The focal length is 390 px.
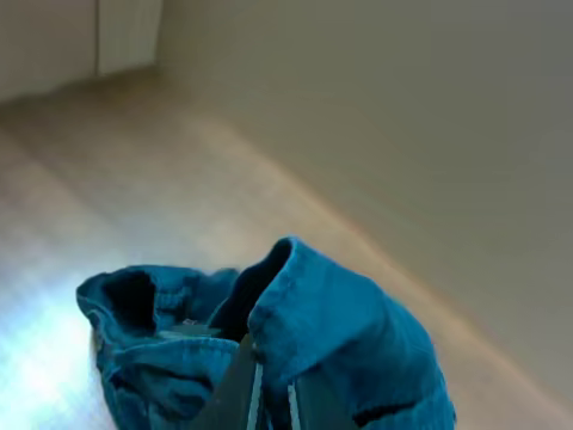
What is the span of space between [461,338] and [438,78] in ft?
1.15

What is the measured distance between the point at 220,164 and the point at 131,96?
7.42 inches

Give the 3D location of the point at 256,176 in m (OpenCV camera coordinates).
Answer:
(-0.047, -0.060, 0.597)

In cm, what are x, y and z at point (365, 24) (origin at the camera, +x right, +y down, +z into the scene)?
(9.0, -21.5, 43.9)

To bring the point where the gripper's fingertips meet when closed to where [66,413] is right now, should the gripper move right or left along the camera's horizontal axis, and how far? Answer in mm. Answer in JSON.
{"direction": "left", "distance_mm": 188}

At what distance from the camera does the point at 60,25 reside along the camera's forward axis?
50.6 cm

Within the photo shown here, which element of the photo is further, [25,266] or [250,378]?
[25,266]

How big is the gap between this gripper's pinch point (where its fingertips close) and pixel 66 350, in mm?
347

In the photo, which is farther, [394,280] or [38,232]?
[394,280]

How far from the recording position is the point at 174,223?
0.49m

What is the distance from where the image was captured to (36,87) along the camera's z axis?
54.7 cm

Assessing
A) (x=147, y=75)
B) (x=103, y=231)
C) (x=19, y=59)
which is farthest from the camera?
(x=147, y=75)

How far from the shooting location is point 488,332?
541 mm

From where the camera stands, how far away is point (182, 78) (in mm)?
663

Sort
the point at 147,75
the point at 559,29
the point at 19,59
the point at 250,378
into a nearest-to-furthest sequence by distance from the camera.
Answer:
1. the point at 250,378
2. the point at 559,29
3. the point at 19,59
4. the point at 147,75

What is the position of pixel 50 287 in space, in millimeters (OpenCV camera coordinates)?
(-242, 74, 389)

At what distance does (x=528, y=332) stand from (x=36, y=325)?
573 mm

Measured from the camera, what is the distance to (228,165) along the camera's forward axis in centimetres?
59.2

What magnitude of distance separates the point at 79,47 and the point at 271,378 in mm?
620

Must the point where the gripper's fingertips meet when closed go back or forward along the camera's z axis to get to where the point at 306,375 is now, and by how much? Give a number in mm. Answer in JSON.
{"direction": "back", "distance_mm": 24}

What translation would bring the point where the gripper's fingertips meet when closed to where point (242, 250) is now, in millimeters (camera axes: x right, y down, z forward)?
(-54, 12, 408)

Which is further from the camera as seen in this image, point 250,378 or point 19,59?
point 19,59

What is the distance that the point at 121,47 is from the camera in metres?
0.61

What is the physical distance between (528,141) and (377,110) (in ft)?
0.55

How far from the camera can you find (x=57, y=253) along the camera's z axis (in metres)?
0.41

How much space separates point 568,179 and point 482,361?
272mm

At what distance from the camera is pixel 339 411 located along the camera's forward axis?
60 mm
